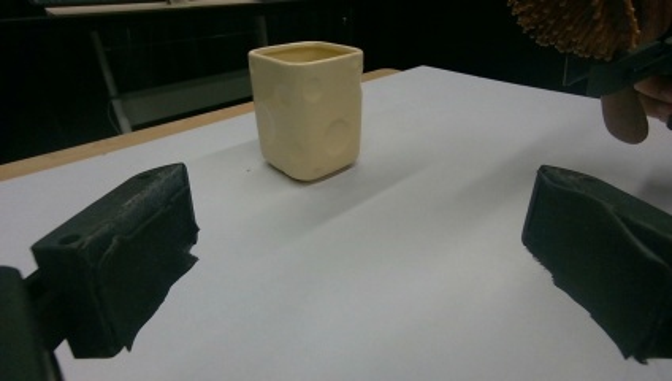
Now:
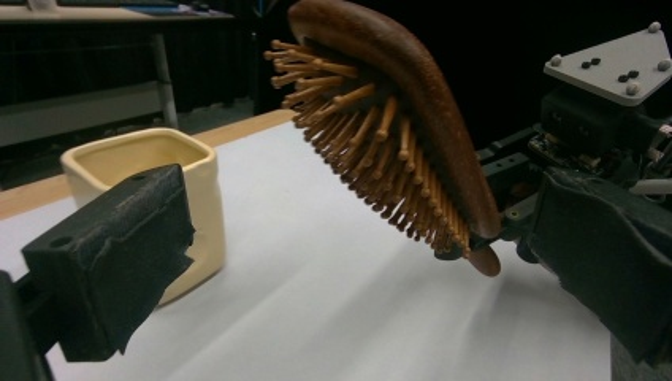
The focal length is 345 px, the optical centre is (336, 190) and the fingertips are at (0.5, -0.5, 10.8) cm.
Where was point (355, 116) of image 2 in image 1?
out of view
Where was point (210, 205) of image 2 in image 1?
[354, 96]
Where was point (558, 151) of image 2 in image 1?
out of view
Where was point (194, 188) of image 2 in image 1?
[346, 75]
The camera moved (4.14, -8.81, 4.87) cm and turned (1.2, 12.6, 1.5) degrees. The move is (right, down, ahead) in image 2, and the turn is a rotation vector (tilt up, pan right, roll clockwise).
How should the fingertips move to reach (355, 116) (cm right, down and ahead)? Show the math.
In image 1: out of view, so can't triangulate
Depth by eye ≈ 12.0 cm
Right of the camera = (x − centre x) × depth / focal length = (355 − 336) × 12.0 / 345 = 0.7 cm
Down from the camera = (y − centre y) × depth / focal length = (116 − 190) × 12.0 / 345 = -2.6 cm
Offset = (right, down, depth) − fingertips = (0.7, -2.6, 12.0) − (0.5, -0.5, 10.8) = (0.2, -2.1, 1.2) cm
Between the fingers? no
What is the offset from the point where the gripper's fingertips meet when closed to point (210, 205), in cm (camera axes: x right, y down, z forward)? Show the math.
In image 1: (354, 96)
Lens distortion: small
Without the rotation = (354, 96) rotated by (-1.2, -12.6, -1.5) degrees = (275, 103)
Parallax in y = 103 − 205 = -102 px
Pixels from centre = 103 − 190 = -87 px
Depth = (focal length × move down − pixels from centre × move ahead) / parallax = (345 × (-8.81) − (-87) × 4.87) / (-102) = (-3039.45 − (-423.69)) / (-102) = -2615.76 / (-102) = 25.6 cm
Right of the camera = (x − centre x) × depth / focal length = (210 − 336) × 25.6 / 345 = -9.3 cm
Down from the camera = (y − centre y) × depth / focal length = (205 − 190) × 25.6 / 345 = 1.1 cm
Offset = (right, down, depth) − fingertips = (-9.3, 1.1, 25.6) − (0.5, -0.5, 10.8) = (-9.8, 1.6, 14.8) cm
Between the fingers? no
